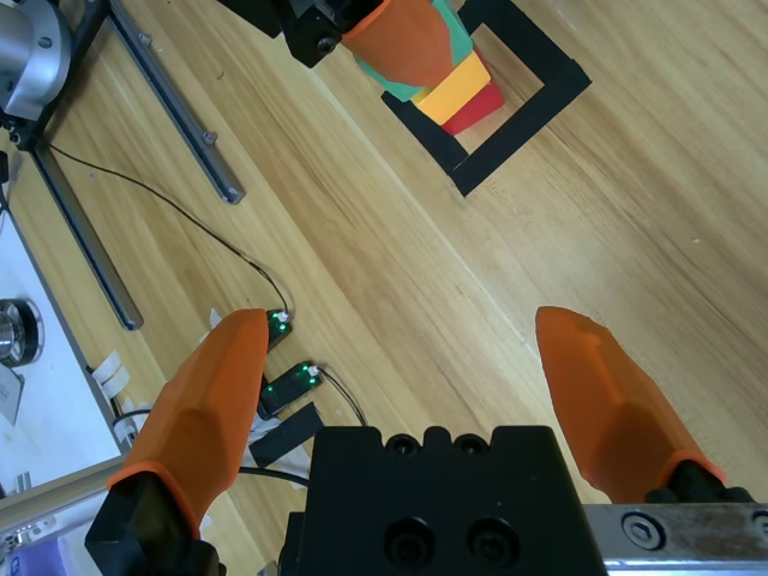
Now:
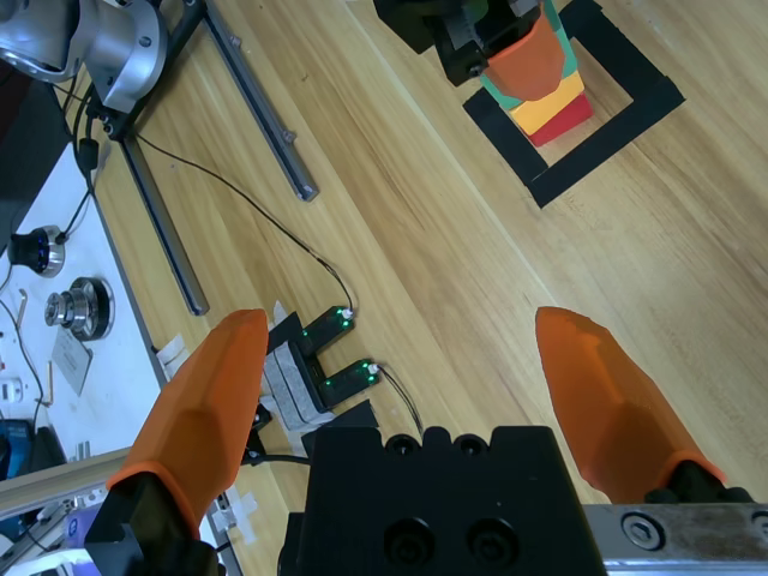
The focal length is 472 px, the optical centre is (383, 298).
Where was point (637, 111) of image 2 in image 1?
[548, 94]
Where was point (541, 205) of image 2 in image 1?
[464, 194]
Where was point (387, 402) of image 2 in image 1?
[330, 403]
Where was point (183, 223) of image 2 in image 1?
[107, 235]
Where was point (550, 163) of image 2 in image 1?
[470, 151]
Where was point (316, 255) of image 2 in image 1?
[247, 258]
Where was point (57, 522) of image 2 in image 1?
[2, 560]
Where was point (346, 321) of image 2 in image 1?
[282, 324]
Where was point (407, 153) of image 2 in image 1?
[330, 148]
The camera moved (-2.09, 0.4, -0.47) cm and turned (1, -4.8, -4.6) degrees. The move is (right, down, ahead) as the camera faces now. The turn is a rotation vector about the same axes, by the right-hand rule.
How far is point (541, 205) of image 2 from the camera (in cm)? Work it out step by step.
In image 1: (464, 194)
Lens distortion: small
Without the rotation = (464, 194) rotated by (-1, 4.8, 4.6) degrees = (513, 209)
Disparity in x = 513 - 541 = -28 px
Pixels from centre = 513 - 383 = 130 px
Depth = (focal length * move right - pixels from centre * move ahead) / disparity = (472 * (-2.09) - 130 * (-0.47)) / (-28) = (-986.48 - (-61.1)) / (-28) = -925.38 / (-28) = 33.0 cm
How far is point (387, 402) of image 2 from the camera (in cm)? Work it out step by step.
In image 1: (330, 403)
Lens distortion: small
Without the rotation = (330, 403) rotated by (-1, 4.8, 4.6) degrees = (361, 408)
Disparity in x = 361 - 387 = -26 px
Pixels from centre = 361 - 383 = -22 px
Depth = (focal length * move right - pixels from centre * move ahead) / disparity = (472 * (-2.09) - (-22) * (-0.47)) / (-26) = (-986.48 - 10.34) / (-26) = -996.82 / (-26) = 38.3 cm
